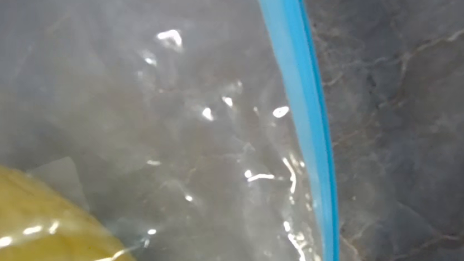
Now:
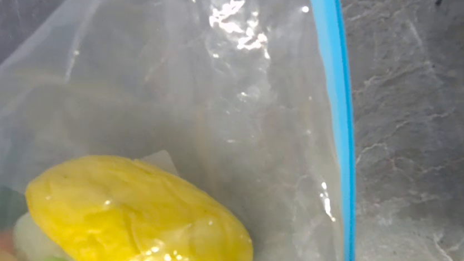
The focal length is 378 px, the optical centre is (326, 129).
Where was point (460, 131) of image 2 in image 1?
[351, 100]
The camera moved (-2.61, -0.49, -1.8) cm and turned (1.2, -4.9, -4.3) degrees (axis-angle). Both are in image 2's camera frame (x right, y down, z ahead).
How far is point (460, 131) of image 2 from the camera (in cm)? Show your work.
Match in image 1: (351, 100)
Lens distortion: small
With the camera's turn undone = (351, 100) rotated by (-1.2, 4.9, 4.3) degrees = (385, 111)
Parallax in x = 385 − 460 = -75 px
Pixels from centre = 385 − 326 = 59 px
Depth = (focal length × move right − pixels from centre × move ahead) ÷ parallax = (378 × (-2.61) − 59 × (-1.8)) ÷ (-75) = (-986.58 − (-106.2)) ÷ (-75) = -880.38 ÷ (-75) = 11.7 cm
